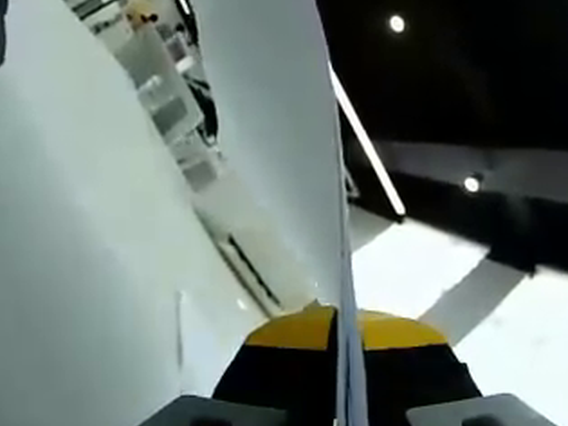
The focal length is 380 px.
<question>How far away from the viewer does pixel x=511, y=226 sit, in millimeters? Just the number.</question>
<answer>3169</answer>
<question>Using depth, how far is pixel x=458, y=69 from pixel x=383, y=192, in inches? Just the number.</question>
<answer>106.4</answer>
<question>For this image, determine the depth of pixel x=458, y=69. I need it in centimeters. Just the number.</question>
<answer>255.3</answer>
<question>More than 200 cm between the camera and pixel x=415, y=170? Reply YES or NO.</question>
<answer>YES.</answer>
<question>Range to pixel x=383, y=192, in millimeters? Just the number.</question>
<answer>5134</answer>
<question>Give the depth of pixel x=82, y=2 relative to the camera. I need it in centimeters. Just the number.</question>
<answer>284.7</answer>
